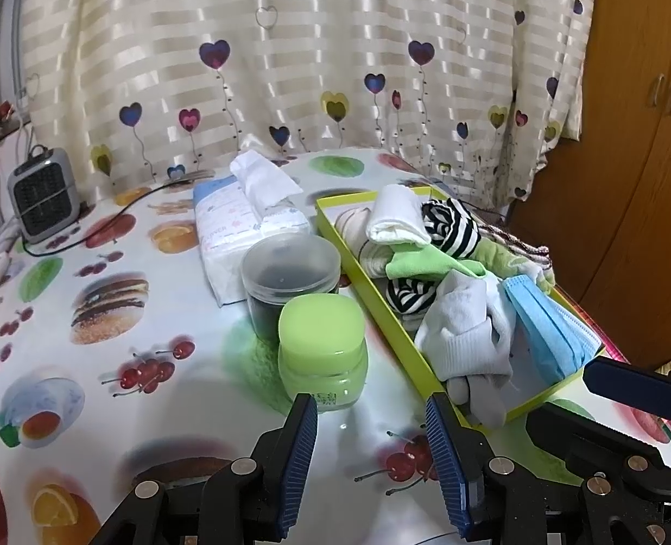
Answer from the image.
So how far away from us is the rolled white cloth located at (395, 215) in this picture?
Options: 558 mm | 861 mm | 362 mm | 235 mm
235 mm
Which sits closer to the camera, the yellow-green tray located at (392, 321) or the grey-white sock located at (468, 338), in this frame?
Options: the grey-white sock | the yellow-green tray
the grey-white sock
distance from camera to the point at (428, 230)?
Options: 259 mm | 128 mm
259 mm
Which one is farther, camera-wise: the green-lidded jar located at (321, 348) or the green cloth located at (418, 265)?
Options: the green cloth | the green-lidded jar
the green cloth
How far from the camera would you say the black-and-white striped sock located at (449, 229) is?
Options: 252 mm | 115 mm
252 mm
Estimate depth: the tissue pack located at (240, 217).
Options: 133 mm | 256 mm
256 mm
